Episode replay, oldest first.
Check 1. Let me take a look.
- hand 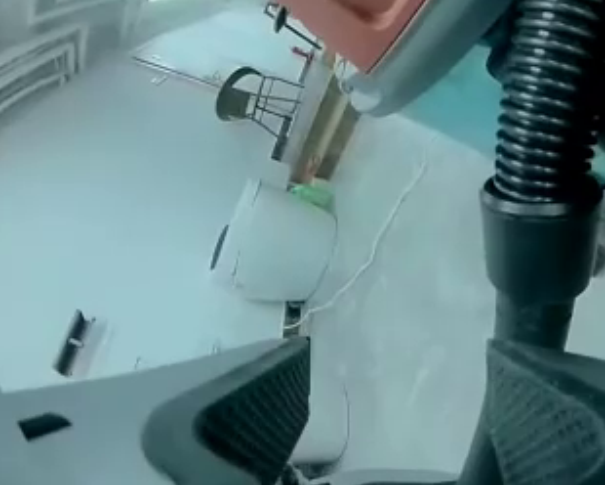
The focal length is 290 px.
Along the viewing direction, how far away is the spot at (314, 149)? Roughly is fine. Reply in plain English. The camera is separated from the spot at (314, 149) by 6 ft.
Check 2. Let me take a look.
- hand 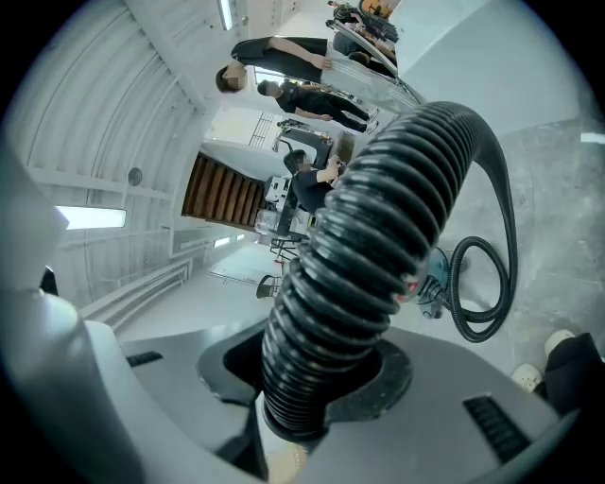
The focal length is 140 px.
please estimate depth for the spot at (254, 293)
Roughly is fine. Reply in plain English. The spot at (254, 293) sits 10 ft from the camera.
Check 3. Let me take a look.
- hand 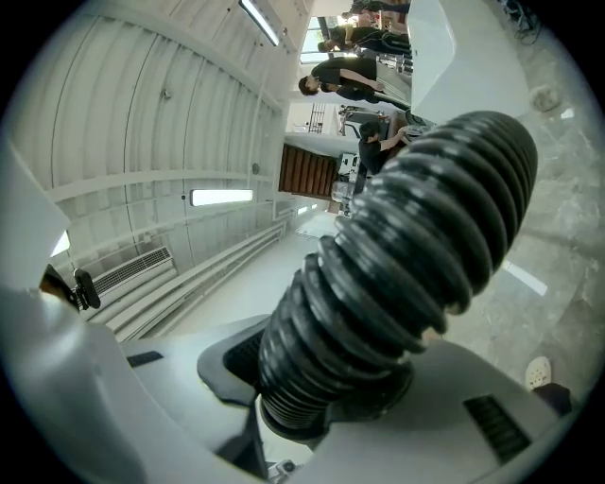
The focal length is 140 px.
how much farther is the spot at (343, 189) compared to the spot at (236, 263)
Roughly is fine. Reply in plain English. The distance from the camera to the spot at (343, 189) exceeds that to the spot at (236, 263) by 4 ft.
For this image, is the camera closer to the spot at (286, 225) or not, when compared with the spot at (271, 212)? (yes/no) no
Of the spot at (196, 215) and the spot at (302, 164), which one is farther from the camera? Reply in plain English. Given the spot at (302, 164) and the spot at (196, 215), the farther one from the lens is the spot at (302, 164).
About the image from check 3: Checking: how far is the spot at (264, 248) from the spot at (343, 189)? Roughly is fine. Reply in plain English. As the crow flies, the spot at (264, 248) to the spot at (343, 189) is 9 ft.
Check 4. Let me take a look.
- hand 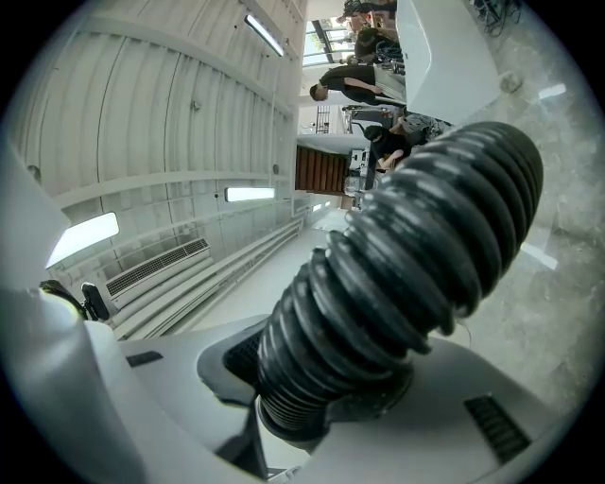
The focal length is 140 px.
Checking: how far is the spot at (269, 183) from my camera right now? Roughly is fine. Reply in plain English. The range from the camera to the spot at (269, 183) is 9 ft.
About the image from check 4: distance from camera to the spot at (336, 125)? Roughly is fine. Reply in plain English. The distance between the camera and the spot at (336, 125) comes out to 22 ft.
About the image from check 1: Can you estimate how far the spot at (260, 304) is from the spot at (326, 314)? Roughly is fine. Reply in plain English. The real-world distance between the spot at (326, 314) and the spot at (260, 304) is approximately 2 ft.
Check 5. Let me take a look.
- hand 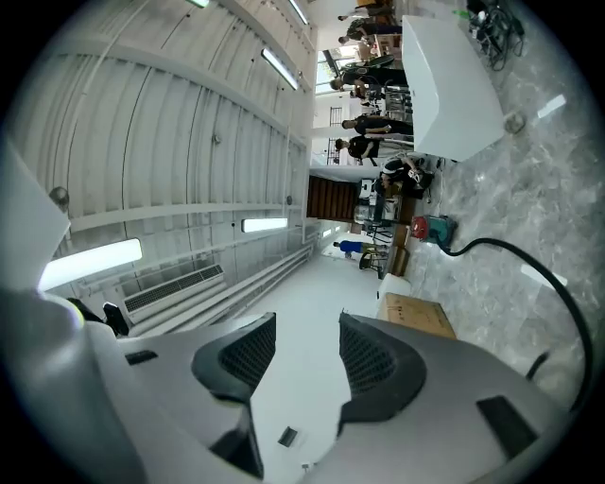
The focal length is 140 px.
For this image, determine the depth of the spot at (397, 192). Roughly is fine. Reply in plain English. The estimated depth of the spot at (397, 192) from the camera is 9 ft.
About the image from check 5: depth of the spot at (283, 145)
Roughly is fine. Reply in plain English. The spot at (283, 145) appears at a camera distance of 9 ft.
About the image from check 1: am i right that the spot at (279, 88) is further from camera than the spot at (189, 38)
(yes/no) no
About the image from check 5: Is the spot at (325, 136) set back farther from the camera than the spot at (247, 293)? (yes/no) yes
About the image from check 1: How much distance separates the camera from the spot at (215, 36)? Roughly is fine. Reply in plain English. Looking through the camera, the spot at (215, 36) is about 13 ft away.
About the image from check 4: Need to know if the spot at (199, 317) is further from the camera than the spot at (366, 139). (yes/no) no
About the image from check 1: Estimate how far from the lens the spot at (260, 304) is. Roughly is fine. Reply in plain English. The estimated depth of the spot at (260, 304) from the camera is 6 ft.
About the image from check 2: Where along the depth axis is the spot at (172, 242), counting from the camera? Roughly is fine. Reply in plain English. The spot at (172, 242) has a depth from the camera of 6 ft.
